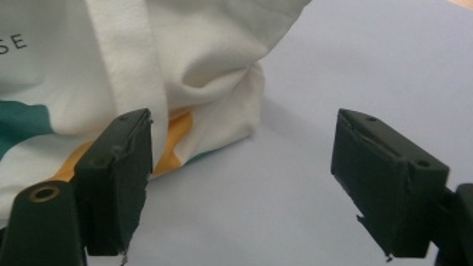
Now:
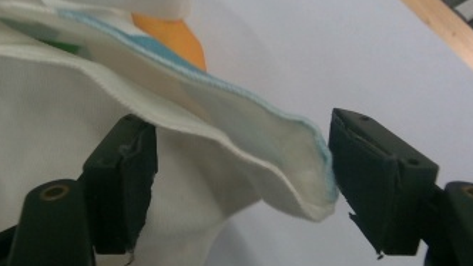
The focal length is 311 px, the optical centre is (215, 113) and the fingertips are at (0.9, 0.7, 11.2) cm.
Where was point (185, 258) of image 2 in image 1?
[247, 113]
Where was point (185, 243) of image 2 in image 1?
[244, 104]
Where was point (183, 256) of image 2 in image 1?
[245, 112]
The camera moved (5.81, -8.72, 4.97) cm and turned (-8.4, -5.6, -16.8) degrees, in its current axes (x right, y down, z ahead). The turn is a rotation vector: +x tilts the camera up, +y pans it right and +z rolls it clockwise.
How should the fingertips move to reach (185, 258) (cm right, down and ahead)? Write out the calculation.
Match in image 1: (247, 113)
Lens distortion: small
Without the rotation = (247, 113) rotated by (8.4, 5.6, 16.8) degrees = (283, 81)
Shift in y = 81 - 258 = -177 px
Pixels from centre = 81 - 113 = -32 px
Depth = (focal length · move down - pixels from centre · move ahead) / shift = (311 · (-8.72) - (-32) · 4.97) / (-177) = (-2711.92 - (-159.04)) / (-177) = -2552.88 / (-177) = 14.4 cm
Right of the camera = (x - centre x) · depth / focal length = (185 - 215) · 14.4 / 311 = -1.4 cm
Down from the camera = (y - centre y) · depth / focal length = (258 - 113) · 14.4 / 311 = 6.7 cm
Offset = (right, down, depth) - fingertips = (-1.4, 6.7, 14.4) - (0.9, 0.7, 11.2) = (-2.3, 6.0, 3.2) cm
Would the fingertips close on that exact spot? no
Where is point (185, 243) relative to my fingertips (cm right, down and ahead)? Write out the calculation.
Match in image 1: (244, 104)
Lens distortion: small
Without the rotation = (244, 104) rotated by (8.4, 5.6, 16.8) degrees = (283, 72)
Shift in y = 72 - 243 = -171 px
Pixels from centre = 72 - 113 = -41 px
Depth = (focal length · move down - pixels from centre · move ahead) / shift = (311 · (-8.72) - (-41) · 4.97) / (-171) = (-2711.92 - (-203.77)) / (-171) = -2508.15 / (-171) = 14.7 cm
Right of the camera = (x - centre x) · depth / focal length = (185 - 215) · 14.7 / 311 = -1.4 cm
Down from the camera = (y - centre y) · depth / focal length = (243 - 113) · 14.7 / 311 = 6.1 cm
Offset = (right, down, depth) - fingertips = (-1.4, 6.1, 14.7) - (0.9, 0.7, 11.2) = (-2.3, 5.4, 3.5) cm
Would the fingertips close on that exact spot? no
